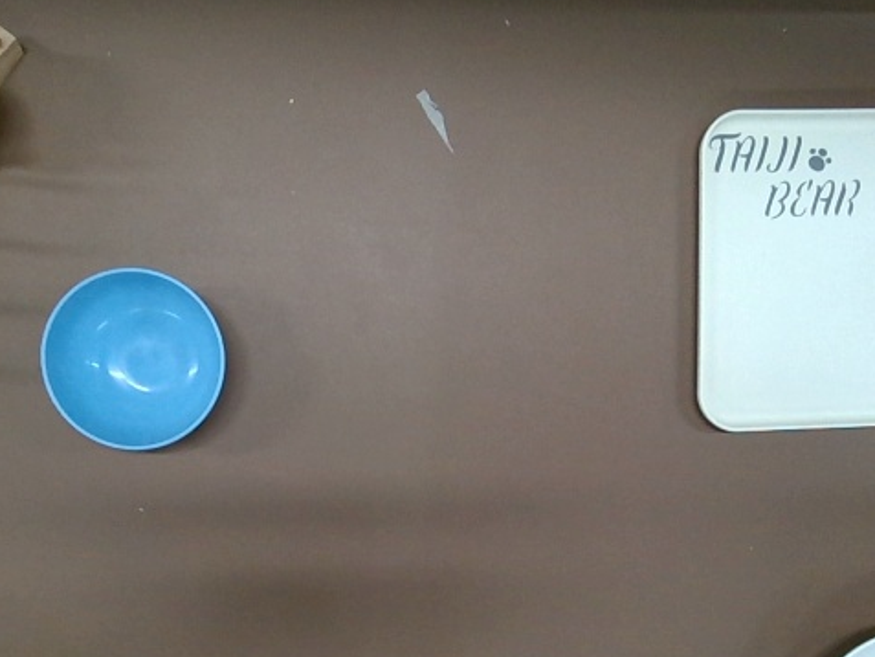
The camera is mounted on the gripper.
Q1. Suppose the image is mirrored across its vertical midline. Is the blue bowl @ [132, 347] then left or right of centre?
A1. right

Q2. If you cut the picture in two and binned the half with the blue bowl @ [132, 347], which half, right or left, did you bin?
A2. left

